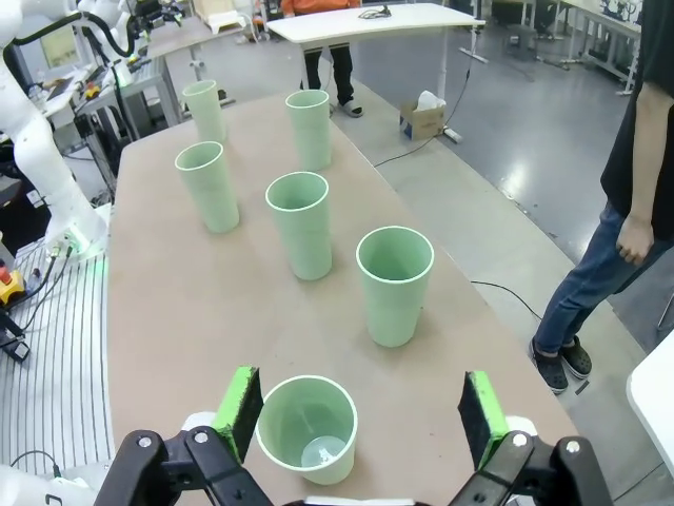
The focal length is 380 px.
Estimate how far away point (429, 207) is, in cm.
188.0
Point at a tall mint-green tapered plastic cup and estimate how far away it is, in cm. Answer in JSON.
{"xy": [394, 255], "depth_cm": 49.1}
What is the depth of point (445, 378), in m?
0.46
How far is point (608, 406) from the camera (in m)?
0.97
